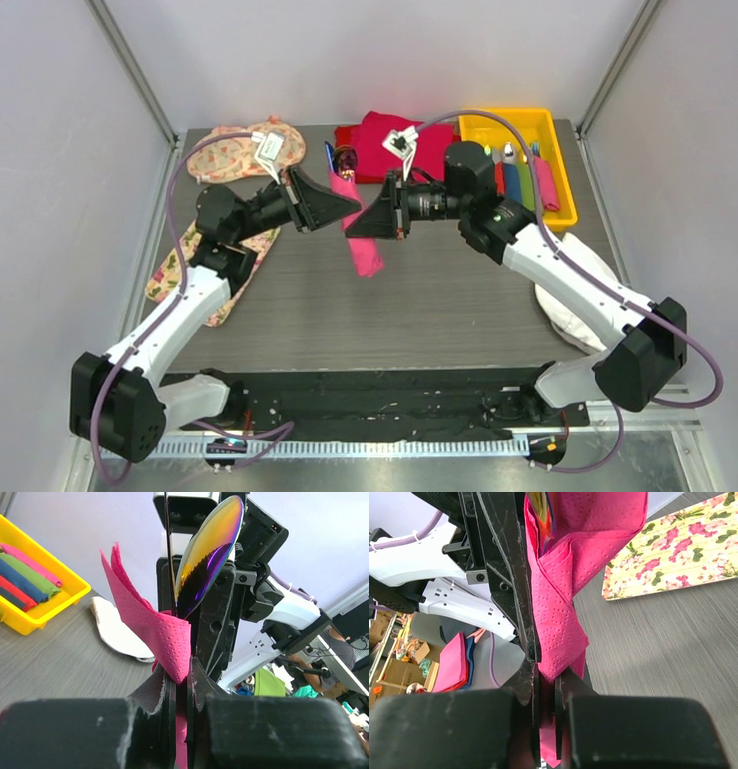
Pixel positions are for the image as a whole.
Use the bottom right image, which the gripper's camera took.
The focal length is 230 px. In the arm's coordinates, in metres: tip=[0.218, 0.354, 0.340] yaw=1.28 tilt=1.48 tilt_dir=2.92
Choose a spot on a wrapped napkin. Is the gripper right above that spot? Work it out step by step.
Wrapped napkin: pixel (562, 607)
Going straight down, the gripper lands at: (671, 729)
Gap right in the picture ≈ 0.044 m (as if seen from straight overhead; perspective puts the point's pixel left of the landing spot)
Gap up in the picture ≈ -0.011 m (as if seen from straight overhead; perspective puts the point's pixel above the landing spot)
Picture right, in the arm's axes = (cos(yaw), sin(yaw)) = (cos(1.28), sin(1.28)) = (0.287, 0.958)
Picture up, in the arm's axes = (-sin(yaw), cos(yaw)) = (-0.958, 0.287)
Move = gap right * picture right + gap up * picture up = 0.044 * (0.287, 0.958) + (-0.011) * (-0.958, 0.287) = (0.023, 0.039) m
New position = tip + move = (0.218, 0.354) + (0.023, 0.039) = (0.241, 0.393) m
Length of the move = sqrt(0.023^2 + 0.039^2) = 0.045 m
Lined up (within 0.02 m)? 0.045 >= 0.02, so no
